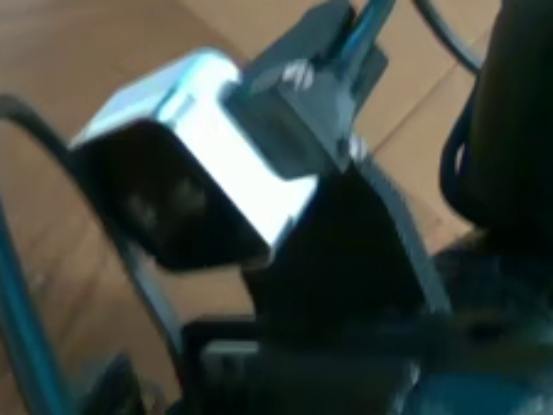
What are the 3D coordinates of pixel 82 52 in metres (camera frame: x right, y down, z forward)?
(-0.170, -0.136, 0.681)

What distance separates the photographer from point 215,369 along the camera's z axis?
0.645 ft

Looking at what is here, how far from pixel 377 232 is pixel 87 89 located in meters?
0.511

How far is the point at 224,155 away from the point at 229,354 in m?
0.060

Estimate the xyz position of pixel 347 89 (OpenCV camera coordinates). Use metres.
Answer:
(0.014, -0.024, 0.168)

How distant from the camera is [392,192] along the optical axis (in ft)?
0.577

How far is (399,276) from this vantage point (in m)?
0.181

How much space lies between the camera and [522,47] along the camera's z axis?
0.203 m

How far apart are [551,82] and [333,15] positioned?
0.057 meters

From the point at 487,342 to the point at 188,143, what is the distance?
6.5 centimetres

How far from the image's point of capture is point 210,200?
159 millimetres

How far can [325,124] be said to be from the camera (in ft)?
0.529

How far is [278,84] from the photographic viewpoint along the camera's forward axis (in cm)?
15.6

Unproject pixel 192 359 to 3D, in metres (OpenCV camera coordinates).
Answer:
(-0.022, 0.039, 0.206)

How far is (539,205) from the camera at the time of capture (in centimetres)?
21.0

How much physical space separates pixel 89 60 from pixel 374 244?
1.804 ft

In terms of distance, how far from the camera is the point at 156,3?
0.840m
